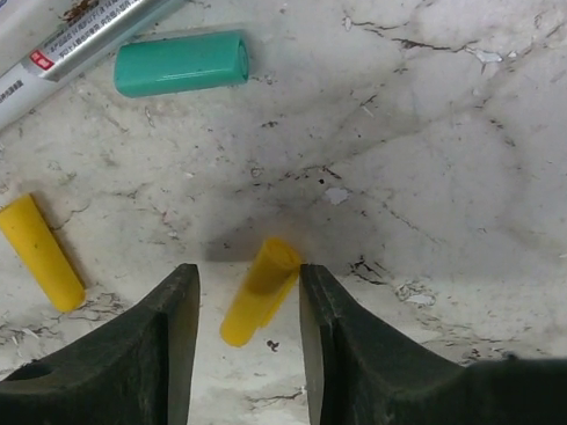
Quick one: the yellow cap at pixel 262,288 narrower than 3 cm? yes
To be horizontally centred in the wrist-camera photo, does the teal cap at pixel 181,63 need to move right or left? right
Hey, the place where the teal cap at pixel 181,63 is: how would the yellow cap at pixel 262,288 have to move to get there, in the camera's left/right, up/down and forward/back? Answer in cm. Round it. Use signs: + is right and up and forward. (-2, 6, -4)
